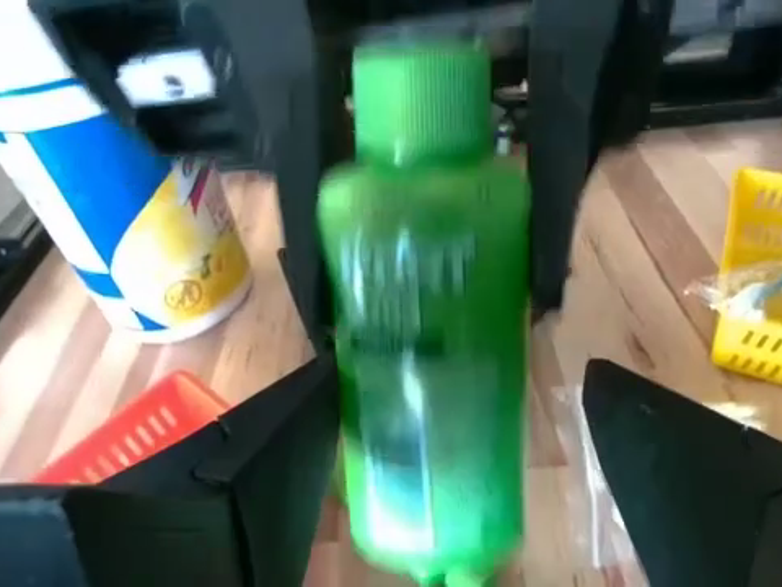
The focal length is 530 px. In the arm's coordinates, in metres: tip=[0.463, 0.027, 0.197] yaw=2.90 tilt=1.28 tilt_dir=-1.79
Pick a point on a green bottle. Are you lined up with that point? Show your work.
Green bottle: at (424, 206)
Where the gripper would land if it went straight down: (467, 389)
Error right in the picture ≈ -0.004 m
Error up in the picture ≈ -0.003 m
Picture right, in the arm's axes = (cos(yaw), sin(yaw)) = (cos(2.90), sin(2.90)) = (-0.971, 0.239)
Picture up, in the arm's axes = (-sin(yaw), cos(yaw)) = (-0.239, -0.971)
Move = error right · picture right + error up · picture up = -0.004 · (-0.971, 0.239) + (-0.003) · (-0.239, -0.971) = (0.005, 0.002) m
New position = tip + move = (0.463, 0.027) + (0.005, 0.002) = (0.468, 0.029) m
Length of the move = √(0.005² + 0.002²) = 0.005 m
Lined up (within 0.02 m)? 0.005 < 0.02, so yes
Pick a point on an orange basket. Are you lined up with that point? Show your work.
Orange basket: at (178, 406)
Where the gripper would land if it went straight down: (467, 389)
Error right in the picture ≈ -0.148 m
Error up in the picture ≈ 0.110 m, after correcting for the viewing angle (in raw pixels, the point is below the landing spot)
Picture right, in the arm's axes = (cos(yaw), sin(yaw)) = (cos(2.90), sin(2.90)) = (-0.971, 0.239)
Picture up, in the arm's axes = (-sin(yaw), cos(yaw)) = (-0.239, -0.971)
Move = error right · picture right + error up · picture up = -0.148 · (-0.971, 0.239) + 0.110 · (-0.239, -0.971) = (0.117, -0.142) m
New position = tip + move = (0.463, 0.027) + (0.117, -0.142) = (0.580, -0.115) m
Length of the move = √(0.117² + (-0.142)²) = 0.184 m
Lined up (within 0.02 m)? 0.184 ≥ 0.02, so no
